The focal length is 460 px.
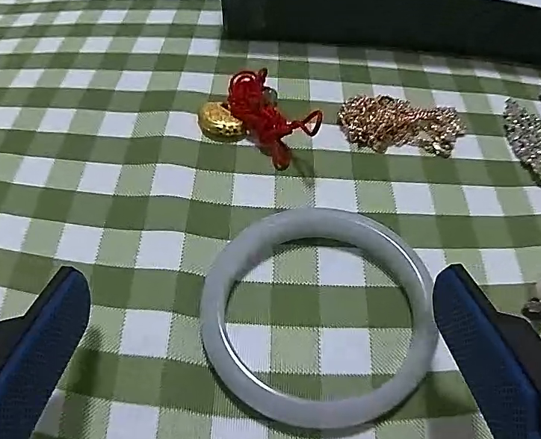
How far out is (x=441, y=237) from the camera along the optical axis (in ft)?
0.502

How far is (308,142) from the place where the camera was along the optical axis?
0.176 meters

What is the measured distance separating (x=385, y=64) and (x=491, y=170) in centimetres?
7.6

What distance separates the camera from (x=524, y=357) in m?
0.077

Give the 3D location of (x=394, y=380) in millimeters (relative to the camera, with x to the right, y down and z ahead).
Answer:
(33, 45, 118)

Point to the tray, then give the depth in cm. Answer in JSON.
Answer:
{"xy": [457, 25], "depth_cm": 20.2}

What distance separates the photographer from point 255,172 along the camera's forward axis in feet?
0.547

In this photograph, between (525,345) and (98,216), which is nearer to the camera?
(525,345)

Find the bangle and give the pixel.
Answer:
(317, 318)

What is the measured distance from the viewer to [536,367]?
0.244 ft

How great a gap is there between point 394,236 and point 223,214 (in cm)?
5.7

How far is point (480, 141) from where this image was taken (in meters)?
0.181

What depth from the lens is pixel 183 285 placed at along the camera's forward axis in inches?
5.47

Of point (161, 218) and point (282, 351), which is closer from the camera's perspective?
point (282, 351)

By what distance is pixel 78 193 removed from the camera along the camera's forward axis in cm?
15.7

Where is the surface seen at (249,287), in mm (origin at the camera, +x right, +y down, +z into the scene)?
(-6, 21, 140)

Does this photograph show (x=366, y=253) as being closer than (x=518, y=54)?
Yes

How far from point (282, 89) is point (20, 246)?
12.6 cm

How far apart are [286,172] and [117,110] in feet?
0.253
